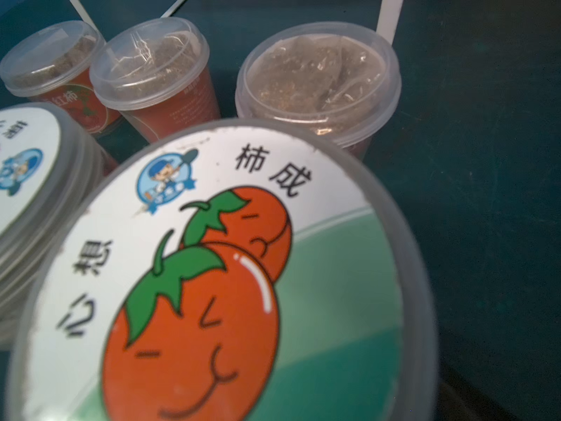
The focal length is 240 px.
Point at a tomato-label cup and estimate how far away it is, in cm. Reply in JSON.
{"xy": [149, 74], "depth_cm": 15.0}
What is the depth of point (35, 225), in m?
0.07
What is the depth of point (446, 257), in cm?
12.5
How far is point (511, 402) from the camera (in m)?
0.10
